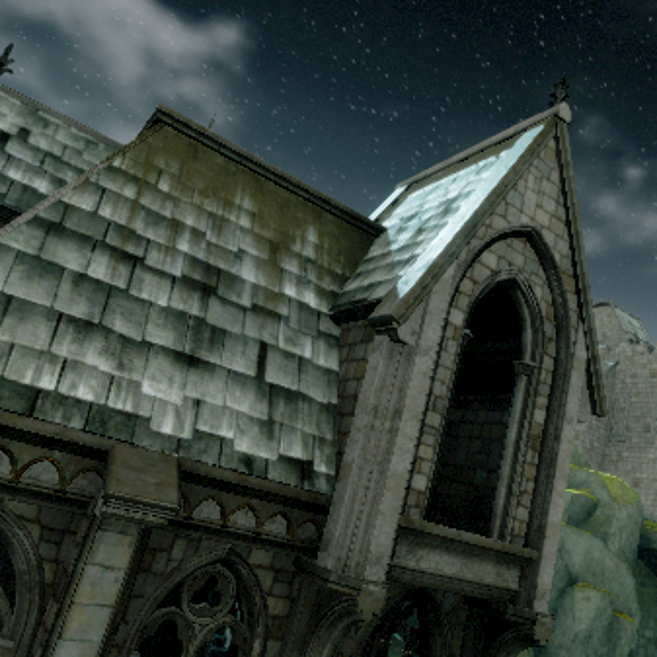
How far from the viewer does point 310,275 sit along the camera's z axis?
12351 mm

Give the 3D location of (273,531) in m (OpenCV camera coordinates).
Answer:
(-0.77, 3.03, 9.50)

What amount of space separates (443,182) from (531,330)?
4.37 meters

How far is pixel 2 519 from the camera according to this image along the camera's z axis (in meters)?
8.21

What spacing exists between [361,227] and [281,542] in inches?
281

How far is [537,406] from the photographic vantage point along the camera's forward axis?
11.5m

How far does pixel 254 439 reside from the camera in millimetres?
9788

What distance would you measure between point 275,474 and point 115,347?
2993 mm

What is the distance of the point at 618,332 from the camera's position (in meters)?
51.6

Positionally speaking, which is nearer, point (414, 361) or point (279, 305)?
point (414, 361)

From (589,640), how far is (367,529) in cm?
2329

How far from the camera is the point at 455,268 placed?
10562mm

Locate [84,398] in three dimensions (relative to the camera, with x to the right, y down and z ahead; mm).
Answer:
(-3177, 919, 8644)

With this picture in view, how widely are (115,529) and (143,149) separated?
6629 millimetres

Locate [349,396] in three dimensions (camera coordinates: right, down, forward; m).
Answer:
(0.41, 1.17, 10.83)

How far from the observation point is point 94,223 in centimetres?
1012

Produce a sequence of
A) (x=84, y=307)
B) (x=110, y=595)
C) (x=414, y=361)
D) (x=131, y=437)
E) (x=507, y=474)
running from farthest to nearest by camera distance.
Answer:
(x=507, y=474) → (x=414, y=361) → (x=84, y=307) → (x=131, y=437) → (x=110, y=595)

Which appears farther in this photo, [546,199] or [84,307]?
[546,199]

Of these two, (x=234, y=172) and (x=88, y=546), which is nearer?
(x=88, y=546)

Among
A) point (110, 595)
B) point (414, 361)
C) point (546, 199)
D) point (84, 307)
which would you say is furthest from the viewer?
point (546, 199)

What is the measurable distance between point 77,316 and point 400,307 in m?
4.69

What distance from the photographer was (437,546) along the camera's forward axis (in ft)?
32.8

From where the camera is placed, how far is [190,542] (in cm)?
925
